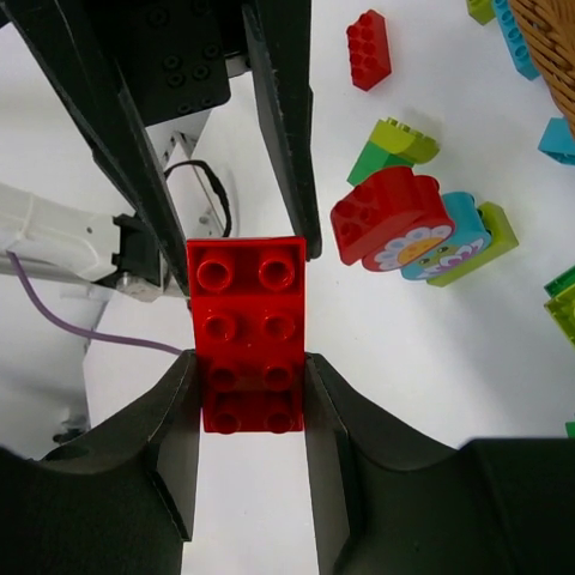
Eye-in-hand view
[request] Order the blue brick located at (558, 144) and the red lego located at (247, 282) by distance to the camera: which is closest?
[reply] red lego
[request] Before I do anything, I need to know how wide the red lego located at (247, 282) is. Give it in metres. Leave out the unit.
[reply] 0.030
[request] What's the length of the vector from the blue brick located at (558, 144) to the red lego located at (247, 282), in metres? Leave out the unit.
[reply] 0.238
